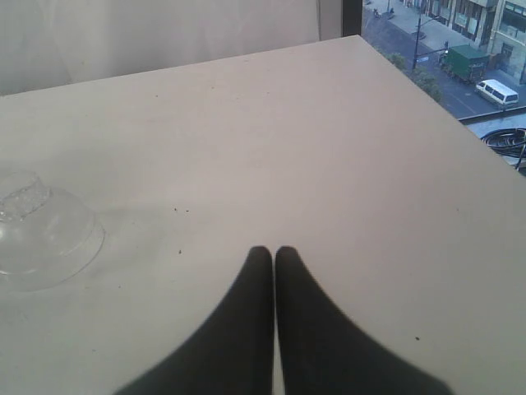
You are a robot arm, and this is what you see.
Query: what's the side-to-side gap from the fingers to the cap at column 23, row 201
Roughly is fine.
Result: left by 0.20 metres
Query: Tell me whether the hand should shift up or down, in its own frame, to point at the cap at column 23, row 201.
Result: down
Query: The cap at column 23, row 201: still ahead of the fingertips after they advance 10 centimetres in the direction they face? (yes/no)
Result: yes
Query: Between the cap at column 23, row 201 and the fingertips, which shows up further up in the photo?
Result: the cap at column 23, row 201
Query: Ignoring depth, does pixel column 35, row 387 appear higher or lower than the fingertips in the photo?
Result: lower
